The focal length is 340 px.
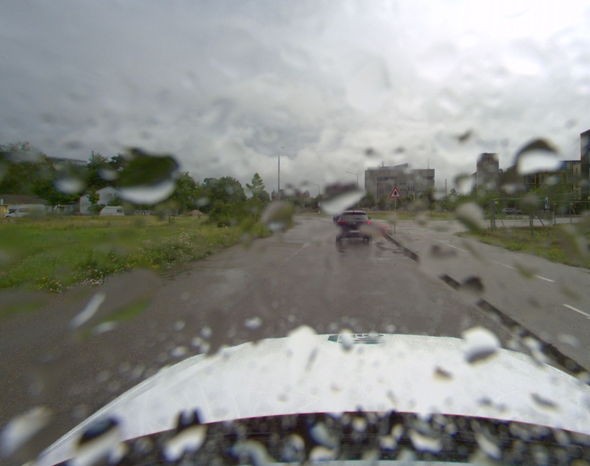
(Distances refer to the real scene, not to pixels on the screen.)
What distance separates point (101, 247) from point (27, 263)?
2935 millimetres

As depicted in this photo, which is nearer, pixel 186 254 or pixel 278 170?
pixel 186 254

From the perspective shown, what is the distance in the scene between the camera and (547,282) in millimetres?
5916

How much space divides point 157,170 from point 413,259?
24712 millimetres

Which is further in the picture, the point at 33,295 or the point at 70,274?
the point at 70,274

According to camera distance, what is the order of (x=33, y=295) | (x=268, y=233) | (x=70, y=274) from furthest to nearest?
1. (x=268, y=233)
2. (x=70, y=274)
3. (x=33, y=295)

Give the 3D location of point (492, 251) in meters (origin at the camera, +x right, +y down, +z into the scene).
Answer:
(6.66, 0.65, 10.64)

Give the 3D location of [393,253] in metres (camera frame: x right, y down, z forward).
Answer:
(3.58, 0.73, 11.90)

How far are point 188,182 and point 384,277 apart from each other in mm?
26817

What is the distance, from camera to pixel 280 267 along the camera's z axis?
31.5 feet

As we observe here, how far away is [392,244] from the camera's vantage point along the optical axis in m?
15.2

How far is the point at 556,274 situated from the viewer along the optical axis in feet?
21.5

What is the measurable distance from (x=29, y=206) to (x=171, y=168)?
65.2 metres

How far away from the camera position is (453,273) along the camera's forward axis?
716cm

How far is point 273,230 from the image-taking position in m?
25.7

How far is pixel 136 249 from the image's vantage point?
10267 millimetres

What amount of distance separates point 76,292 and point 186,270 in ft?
13.8

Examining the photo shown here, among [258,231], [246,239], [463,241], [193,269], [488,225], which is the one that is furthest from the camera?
[258,231]

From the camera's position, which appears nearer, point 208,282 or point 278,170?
point 208,282

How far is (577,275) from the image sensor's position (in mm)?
6201

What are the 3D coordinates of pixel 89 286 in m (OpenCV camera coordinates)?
(-4.12, 1.04, 7.97)

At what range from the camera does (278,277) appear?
26.7ft

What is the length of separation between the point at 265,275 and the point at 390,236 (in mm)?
10875
